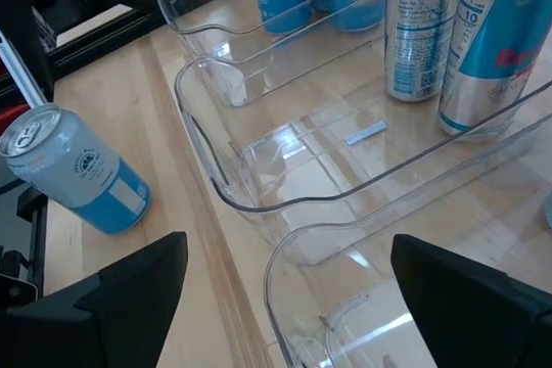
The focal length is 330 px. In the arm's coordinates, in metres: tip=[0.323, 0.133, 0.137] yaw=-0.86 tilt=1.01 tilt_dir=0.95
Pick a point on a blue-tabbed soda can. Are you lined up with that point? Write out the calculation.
Blue-tabbed soda can: pixel (59, 157)
Where the gripper would land if lowered straight down: (352, 329)
Offset right in the picture: about -0.186 m
Offset up in the picture: about 0.112 m
Picture right, in the arm's axes = (cos(yaw), sin(yaw)) = (cos(-0.86), sin(-0.86)) = (0.652, -0.758)
Picture up, in the arm's axes = (-sin(yaw), cos(yaw)) = (0.758, 0.652)
Move = offset right * picture right + offset up * picture up = -0.186 * (0.652, -0.758) + 0.112 * (0.758, 0.652) = (-0.036, 0.214) m
Target = tip + move = (0.323, 0.133) + (-0.036, 0.214) = (0.287, 0.347) m
Length of the move = sqrt((-0.036)^2 + 0.214^2) = 0.217 m
Lined up (within 0.02 m)? 0.217 >= 0.02, so no
